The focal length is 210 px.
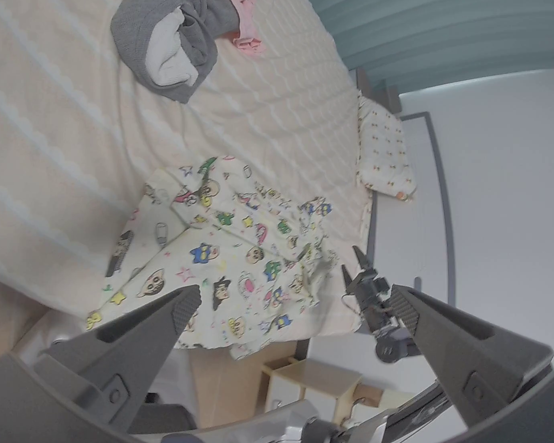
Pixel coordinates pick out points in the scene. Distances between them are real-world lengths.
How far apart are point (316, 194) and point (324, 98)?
0.422 m

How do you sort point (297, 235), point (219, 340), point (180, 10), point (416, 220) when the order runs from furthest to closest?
point (416, 220) > point (297, 235) > point (219, 340) > point (180, 10)

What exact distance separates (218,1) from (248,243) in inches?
18.99

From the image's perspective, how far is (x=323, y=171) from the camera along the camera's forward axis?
2.239 feet

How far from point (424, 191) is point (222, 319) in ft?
3.940

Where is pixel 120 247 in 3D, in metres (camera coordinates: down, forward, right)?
(0.040, 0.240, -0.205)

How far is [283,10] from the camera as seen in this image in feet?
1.729

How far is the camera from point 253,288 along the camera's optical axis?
1.370 ft

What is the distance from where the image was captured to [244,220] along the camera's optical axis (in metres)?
0.402

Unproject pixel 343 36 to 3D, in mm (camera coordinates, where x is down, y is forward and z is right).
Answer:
(-1304, 1063, 463)

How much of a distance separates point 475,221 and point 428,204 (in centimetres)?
27.8

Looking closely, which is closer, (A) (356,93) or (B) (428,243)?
(B) (428,243)

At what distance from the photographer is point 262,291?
0.445 meters

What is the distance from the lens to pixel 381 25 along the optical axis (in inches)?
35.47

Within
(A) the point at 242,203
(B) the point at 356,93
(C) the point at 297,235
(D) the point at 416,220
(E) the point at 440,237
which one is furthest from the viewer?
(B) the point at 356,93

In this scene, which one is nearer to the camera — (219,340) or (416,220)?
(219,340)

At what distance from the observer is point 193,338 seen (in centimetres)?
31.0

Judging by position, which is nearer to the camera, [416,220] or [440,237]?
[440,237]

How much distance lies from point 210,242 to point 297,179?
313 mm

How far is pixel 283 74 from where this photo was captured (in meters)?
0.516

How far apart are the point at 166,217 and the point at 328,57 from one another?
1.058 m

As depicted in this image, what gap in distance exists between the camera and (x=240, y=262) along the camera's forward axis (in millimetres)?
398

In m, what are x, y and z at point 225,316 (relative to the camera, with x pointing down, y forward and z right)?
(0.174, 0.367, -0.094)
